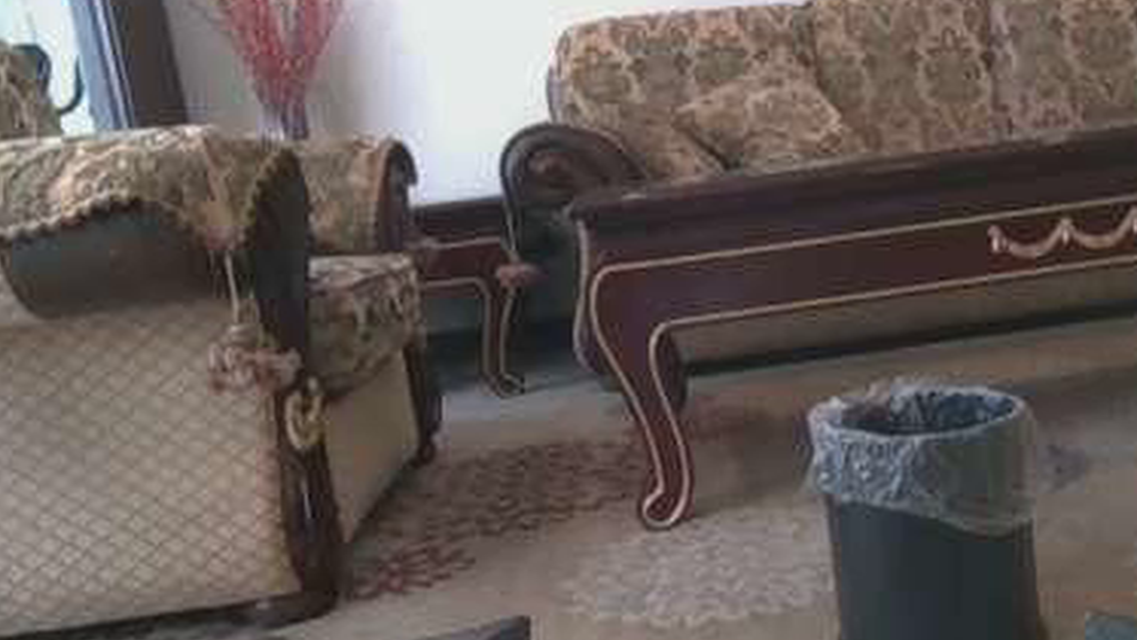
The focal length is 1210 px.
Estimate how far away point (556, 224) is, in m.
2.995
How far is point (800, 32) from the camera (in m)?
3.486
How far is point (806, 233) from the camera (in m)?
1.775
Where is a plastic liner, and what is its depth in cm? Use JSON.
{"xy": [937, 452], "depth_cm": 114.7}
